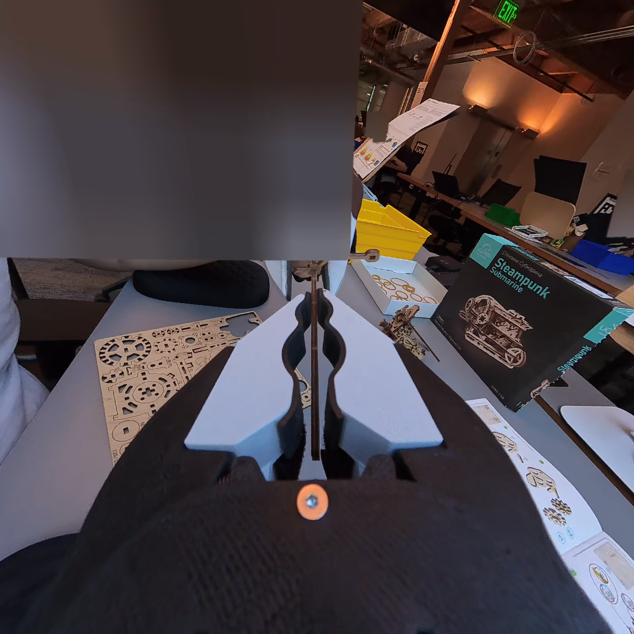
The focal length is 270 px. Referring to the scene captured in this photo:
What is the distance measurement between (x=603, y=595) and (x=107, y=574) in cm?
36.2

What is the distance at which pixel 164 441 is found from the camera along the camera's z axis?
0.212ft

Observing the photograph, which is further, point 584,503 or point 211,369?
point 584,503

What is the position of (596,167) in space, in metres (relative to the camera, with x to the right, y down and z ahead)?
(4.013, -2.145, 3.819)

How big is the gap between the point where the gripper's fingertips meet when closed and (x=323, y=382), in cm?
18.7

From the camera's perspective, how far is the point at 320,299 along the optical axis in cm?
12.7

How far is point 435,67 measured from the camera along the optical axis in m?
4.12

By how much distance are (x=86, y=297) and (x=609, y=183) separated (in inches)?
233.96

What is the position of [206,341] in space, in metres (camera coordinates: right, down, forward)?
(-0.131, 0.029, 0.315)

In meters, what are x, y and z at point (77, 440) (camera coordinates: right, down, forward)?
(-0.185, 0.095, 0.205)

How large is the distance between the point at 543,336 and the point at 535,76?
7.32m

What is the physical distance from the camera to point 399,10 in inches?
150.89

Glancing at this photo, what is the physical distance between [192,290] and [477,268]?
423mm

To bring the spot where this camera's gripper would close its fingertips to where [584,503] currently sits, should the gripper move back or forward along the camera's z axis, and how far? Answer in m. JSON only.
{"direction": "forward", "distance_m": 0.117}

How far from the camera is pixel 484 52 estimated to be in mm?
4659

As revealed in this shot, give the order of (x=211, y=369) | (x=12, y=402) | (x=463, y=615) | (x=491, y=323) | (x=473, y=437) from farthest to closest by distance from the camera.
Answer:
1. (x=491, y=323)
2. (x=12, y=402)
3. (x=211, y=369)
4. (x=473, y=437)
5. (x=463, y=615)

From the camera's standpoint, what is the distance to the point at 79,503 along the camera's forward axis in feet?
0.58

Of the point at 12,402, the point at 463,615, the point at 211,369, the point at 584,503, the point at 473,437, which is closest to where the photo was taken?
the point at 463,615

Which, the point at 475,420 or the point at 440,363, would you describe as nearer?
the point at 475,420

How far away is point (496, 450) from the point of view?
6.3 cm

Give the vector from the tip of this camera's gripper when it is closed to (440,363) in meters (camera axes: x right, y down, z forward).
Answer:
(0.189, 0.083, 0.253)

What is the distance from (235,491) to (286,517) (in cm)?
1.1

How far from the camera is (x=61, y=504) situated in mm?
175

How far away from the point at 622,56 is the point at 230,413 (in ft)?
22.49

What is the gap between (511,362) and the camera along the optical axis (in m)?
0.36

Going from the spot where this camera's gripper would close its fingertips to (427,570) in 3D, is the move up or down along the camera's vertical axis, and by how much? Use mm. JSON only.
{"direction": "down", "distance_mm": 53}

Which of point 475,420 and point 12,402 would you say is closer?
point 475,420
